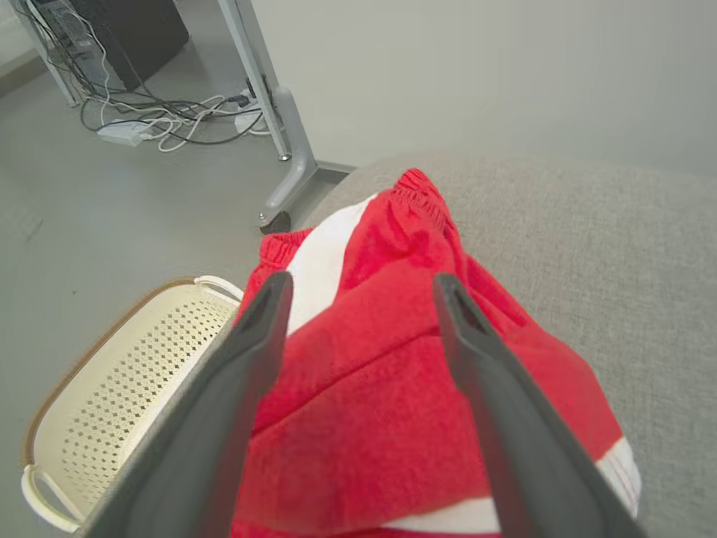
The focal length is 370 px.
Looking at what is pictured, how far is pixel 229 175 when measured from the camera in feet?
3.191

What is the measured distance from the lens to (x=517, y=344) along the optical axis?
14.1cm

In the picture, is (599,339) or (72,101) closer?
(599,339)

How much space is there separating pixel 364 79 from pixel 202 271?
1.660ft

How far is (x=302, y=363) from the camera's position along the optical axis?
0.125 m

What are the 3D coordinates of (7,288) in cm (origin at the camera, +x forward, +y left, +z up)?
(91.8, 88.5, -4.8)

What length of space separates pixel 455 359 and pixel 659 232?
0.207m

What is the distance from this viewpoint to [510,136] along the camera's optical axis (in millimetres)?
543

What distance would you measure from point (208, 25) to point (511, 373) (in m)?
2.239

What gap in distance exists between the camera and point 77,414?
0.499m

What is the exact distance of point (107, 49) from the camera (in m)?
1.303

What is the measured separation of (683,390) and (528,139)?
0.471 meters

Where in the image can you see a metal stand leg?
[291, 179]

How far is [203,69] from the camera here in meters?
1.433

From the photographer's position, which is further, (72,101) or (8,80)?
(8,80)

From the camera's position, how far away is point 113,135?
1.238 metres

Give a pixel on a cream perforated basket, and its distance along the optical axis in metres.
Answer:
(119, 388), 0.533 metres

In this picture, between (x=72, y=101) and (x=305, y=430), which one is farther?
(x=72, y=101)

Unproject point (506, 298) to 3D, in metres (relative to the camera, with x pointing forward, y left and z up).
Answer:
(0.180, -0.074, -0.015)
